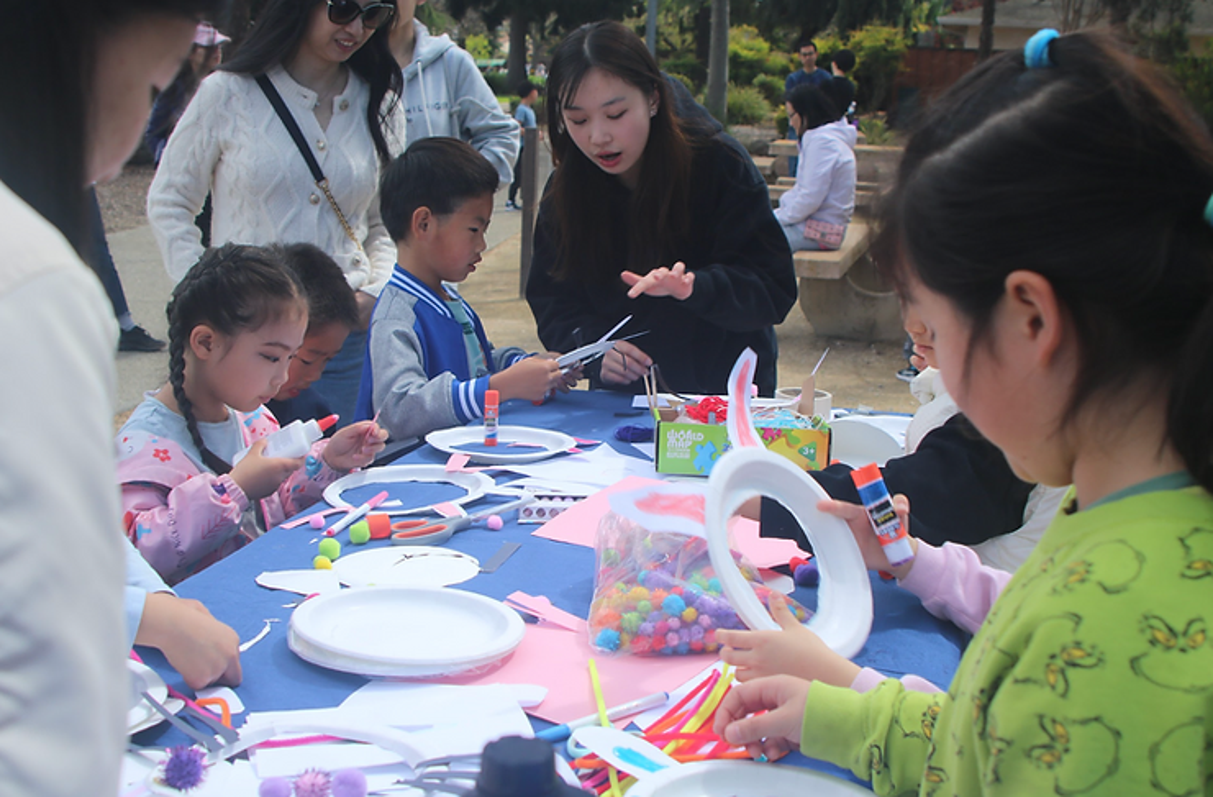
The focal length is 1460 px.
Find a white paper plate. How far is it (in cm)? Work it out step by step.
Pixel: (404, 632)
Opposite edges: (289, 633), (523, 632)
Apparent size = sqrt((523 - 289)^2 + (633 - 632)^2) = 234 px
True size ≈ 22.8 cm
Depth = focal length * true size / apparent size = 1460 * 22.8 / 234 = 142.3 cm
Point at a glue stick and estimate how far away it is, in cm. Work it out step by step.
Pixel: (882, 515)
Opposite edges: (863, 468), (904, 563)
Apparent size = sqrt((904 - 863)^2 + (563 - 468)^2) = 103 px
True size ≈ 10.3 cm
Depth = focal length * true size / apparent size = 1460 * 10.3 / 103 = 146.0 cm
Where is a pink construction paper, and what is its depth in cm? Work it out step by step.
Pixel: (600, 505)
Opposite edges: (531, 532), (807, 555)
Apparent size = sqrt((807 - 531)^2 + (555 - 532)^2) = 277 px
True size ≈ 32.4 cm
Depth = focal length * true size / apparent size = 1460 * 32.4 / 277 = 170.8 cm
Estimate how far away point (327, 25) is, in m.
2.364
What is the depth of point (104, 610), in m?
0.920
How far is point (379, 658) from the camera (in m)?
1.349
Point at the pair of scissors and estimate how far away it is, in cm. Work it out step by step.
Pixel: (446, 525)
Opposite edges: (392, 540), (533, 499)
Apparent size = sqrt((533 - 392)^2 + (540 - 499)^2) = 147 px
True size ≈ 16.8 cm
Depth = focal length * true size / apparent size = 1460 * 16.8 / 147 = 166.9 cm
